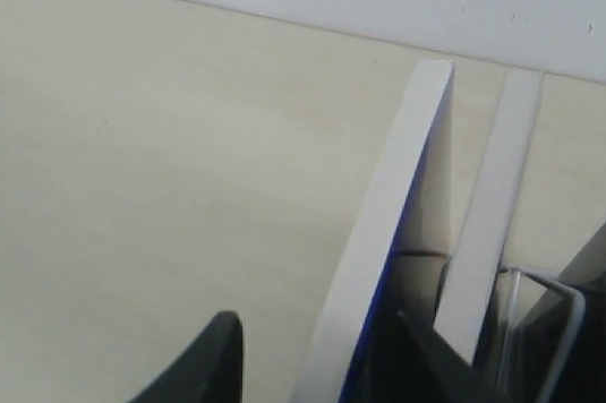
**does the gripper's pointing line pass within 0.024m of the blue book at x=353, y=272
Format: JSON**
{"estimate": true}

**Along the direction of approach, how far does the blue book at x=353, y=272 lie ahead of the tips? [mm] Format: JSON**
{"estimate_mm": 27}

